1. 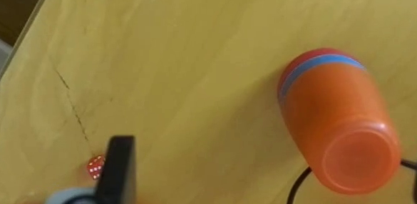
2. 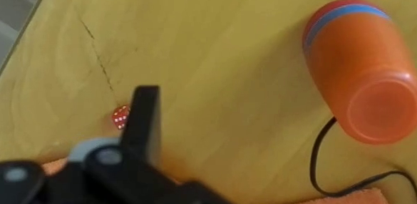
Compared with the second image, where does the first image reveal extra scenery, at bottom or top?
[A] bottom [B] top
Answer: [B] top
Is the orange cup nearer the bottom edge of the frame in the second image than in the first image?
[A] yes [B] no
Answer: [B] no
